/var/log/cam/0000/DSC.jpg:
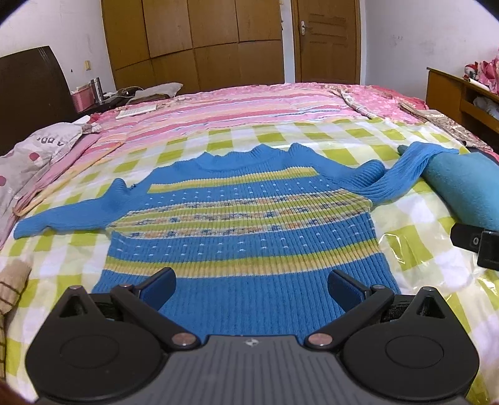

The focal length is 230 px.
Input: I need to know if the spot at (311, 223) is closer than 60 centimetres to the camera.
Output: Yes.
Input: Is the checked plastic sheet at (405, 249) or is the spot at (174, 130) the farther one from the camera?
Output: The spot at (174, 130).
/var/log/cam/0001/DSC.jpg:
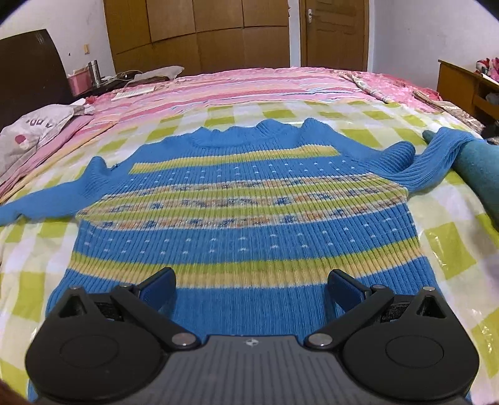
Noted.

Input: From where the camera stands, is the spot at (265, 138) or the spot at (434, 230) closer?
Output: The spot at (434, 230).
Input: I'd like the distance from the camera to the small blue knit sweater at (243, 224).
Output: 20.5 centimetres.
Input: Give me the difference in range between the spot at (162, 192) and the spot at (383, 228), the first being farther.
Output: 5.5 centimetres.
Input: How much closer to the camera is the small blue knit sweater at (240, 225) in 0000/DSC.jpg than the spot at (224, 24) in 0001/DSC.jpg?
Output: 122.5 centimetres.
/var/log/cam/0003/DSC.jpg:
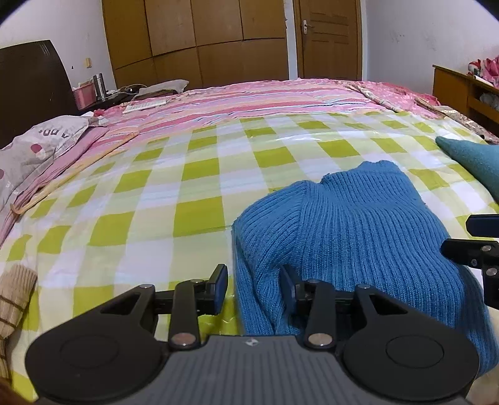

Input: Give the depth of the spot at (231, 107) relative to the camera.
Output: 65.8 centimetres.
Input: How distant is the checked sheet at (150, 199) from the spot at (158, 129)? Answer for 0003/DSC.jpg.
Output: 40.0 centimetres.
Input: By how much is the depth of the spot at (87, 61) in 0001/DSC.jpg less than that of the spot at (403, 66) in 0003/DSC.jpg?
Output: 50.0 centimetres.
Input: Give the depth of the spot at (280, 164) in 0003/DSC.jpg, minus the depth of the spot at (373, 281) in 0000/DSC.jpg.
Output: 11.7 centimetres.
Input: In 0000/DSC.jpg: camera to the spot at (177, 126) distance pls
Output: 67.8 centimetres.
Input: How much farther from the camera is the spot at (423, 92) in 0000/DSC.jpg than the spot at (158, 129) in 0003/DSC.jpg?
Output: 93.9 centimetres.
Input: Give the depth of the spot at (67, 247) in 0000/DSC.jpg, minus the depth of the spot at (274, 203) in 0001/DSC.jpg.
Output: 5.3 centimetres.
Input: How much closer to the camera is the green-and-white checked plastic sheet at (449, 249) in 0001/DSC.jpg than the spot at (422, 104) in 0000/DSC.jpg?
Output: 64.3 centimetres.
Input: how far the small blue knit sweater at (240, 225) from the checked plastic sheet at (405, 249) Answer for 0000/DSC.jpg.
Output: 21.3 centimetres.
